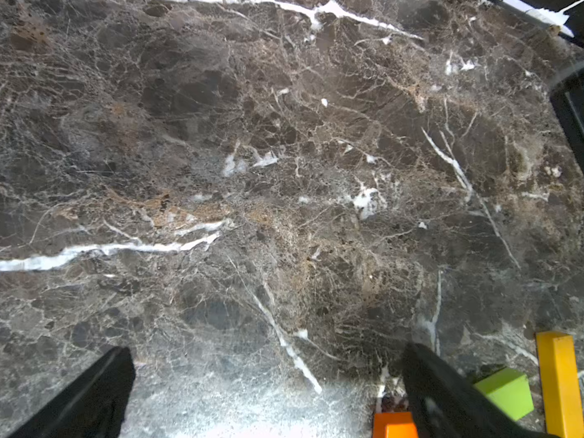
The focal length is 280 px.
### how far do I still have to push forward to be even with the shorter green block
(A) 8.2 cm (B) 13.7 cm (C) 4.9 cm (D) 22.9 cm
A

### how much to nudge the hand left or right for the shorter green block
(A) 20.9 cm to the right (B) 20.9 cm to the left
A

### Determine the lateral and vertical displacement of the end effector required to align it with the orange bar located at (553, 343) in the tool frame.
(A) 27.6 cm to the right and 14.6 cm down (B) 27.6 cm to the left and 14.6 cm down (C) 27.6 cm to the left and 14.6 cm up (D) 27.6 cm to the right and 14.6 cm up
A

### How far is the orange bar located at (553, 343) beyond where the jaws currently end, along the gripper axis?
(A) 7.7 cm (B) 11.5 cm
B

